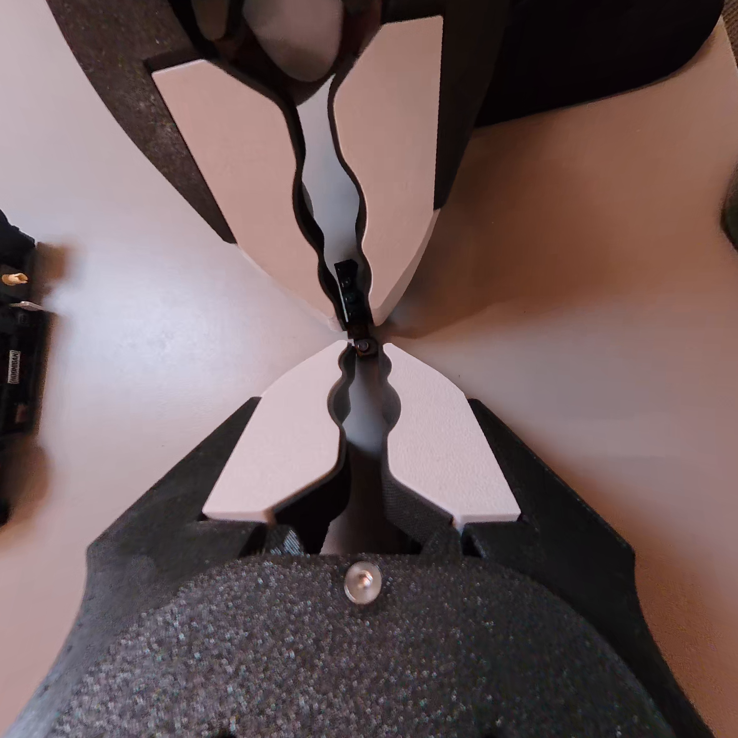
dist the white table at [559, 399] to the spot at pixel [617, 128]: 14.7 cm.
the spot at pixel [4, 219] distance from the spot at pixel [15, 682]: 21.5 cm.
the spot at pixel [4, 219] or the white table at [559, 399] farther away: The spot at pixel [4, 219].
the spot at pixel [363, 452] distance from lens: 14.0 cm.
depth reading for the spot at pixel [617, 128]: 16.1 cm.
